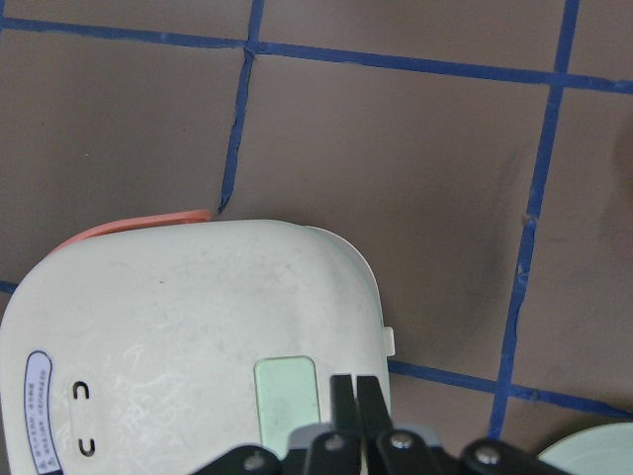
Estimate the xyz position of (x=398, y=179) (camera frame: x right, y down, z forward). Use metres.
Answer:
(0.060, -0.044, 0.364)

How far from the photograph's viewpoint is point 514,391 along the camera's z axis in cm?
35.3

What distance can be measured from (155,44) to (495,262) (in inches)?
13.23

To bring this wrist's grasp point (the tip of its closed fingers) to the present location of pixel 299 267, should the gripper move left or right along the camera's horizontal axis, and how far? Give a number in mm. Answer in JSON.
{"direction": "left", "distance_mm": 21}

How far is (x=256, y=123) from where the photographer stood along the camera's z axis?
38.1 cm

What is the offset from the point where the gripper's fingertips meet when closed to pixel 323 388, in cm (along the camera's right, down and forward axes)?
(-1.0, 0.3, 2.9)

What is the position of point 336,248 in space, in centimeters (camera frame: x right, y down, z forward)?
(0.7, 0.7, 21.5)

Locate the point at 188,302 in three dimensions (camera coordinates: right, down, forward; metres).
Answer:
(-0.057, 0.029, 0.195)

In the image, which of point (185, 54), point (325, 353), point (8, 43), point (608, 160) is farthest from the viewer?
point (8, 43)

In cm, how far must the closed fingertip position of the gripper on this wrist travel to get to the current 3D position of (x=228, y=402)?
6.0

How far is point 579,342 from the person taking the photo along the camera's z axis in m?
0.34

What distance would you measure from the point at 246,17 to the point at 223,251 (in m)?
0.26

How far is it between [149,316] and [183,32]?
0.29 meters

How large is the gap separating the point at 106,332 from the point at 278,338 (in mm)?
77

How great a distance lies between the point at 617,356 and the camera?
1.118 ft

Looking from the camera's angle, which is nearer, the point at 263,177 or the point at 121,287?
the point at 121,287

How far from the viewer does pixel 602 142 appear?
0.34 metres

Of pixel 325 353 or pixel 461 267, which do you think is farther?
pixel 461 267

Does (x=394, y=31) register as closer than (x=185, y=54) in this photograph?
Yes

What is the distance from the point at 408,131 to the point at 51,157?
31.7cm

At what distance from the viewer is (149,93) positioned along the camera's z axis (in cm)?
39.5

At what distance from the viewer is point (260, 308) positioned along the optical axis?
19.1cm

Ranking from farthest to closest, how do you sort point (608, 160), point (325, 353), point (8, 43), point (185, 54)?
point (8, 43) > point (185, 54) > point (608, 160) > point (325, 353)

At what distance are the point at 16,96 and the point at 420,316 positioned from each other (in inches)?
16.12

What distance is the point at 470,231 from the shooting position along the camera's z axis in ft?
1.17

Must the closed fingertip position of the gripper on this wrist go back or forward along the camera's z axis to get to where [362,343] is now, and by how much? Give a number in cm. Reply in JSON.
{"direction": "forward", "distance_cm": 3.4}

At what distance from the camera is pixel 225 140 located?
0.39 metres
